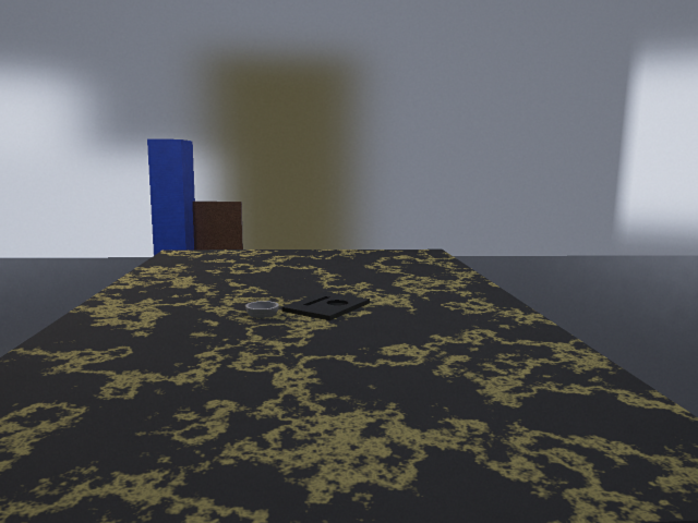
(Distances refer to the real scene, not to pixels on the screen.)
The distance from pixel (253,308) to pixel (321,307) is 119 millimeters.
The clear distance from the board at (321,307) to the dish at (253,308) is 9 millimeters.
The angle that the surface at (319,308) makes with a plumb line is 86 degrees.
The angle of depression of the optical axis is 11 degrees.
